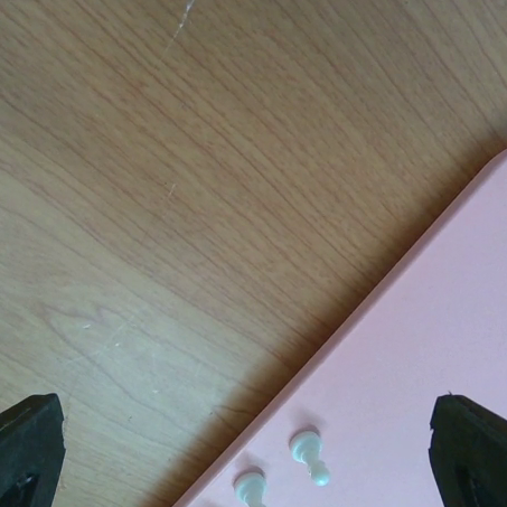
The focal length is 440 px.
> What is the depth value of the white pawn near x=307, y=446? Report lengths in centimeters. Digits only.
20.4
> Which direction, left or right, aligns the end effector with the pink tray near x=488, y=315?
right
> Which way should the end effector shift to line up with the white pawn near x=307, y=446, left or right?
right
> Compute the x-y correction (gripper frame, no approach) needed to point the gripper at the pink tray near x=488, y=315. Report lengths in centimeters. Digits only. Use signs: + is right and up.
11.9, -4.1
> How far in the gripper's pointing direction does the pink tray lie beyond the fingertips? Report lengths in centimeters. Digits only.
11.3
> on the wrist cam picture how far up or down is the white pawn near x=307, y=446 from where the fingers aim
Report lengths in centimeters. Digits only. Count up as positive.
-9.2
